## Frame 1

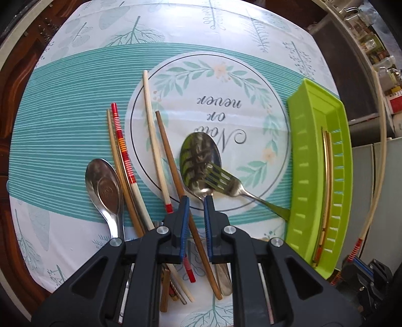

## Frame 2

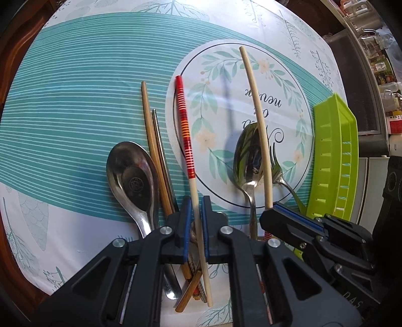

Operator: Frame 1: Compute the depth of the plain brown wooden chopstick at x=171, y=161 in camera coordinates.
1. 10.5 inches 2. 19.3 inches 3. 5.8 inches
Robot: 3.
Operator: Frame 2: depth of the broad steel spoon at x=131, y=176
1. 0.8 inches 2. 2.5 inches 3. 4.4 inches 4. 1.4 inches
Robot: 3.
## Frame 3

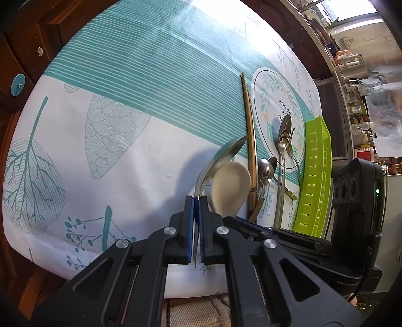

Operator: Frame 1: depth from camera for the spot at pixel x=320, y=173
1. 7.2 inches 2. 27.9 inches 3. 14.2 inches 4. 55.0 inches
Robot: 1.
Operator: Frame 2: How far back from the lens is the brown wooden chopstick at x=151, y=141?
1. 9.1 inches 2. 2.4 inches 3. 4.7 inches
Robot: 3.
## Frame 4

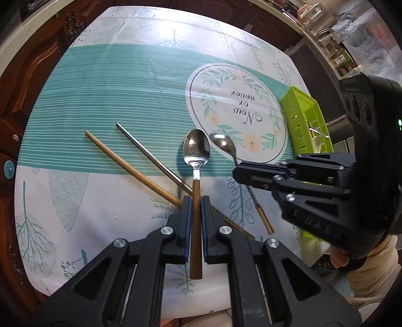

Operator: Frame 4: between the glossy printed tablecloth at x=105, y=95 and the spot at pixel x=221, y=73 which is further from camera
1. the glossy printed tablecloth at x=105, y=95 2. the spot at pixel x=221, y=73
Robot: 2.
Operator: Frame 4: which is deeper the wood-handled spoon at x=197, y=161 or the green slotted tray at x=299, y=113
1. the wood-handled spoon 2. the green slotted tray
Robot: 2.
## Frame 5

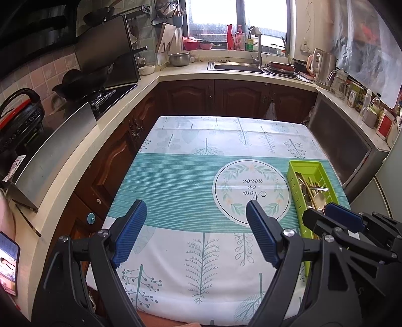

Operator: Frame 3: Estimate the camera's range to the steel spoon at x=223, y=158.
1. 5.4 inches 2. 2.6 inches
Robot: 1.
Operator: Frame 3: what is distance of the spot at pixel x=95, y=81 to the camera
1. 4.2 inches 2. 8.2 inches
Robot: 1.
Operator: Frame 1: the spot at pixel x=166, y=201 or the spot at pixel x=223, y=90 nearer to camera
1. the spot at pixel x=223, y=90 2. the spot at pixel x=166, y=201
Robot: 2.
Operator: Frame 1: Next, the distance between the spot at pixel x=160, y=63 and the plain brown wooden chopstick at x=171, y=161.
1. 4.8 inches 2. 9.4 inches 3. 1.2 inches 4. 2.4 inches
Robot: 1.
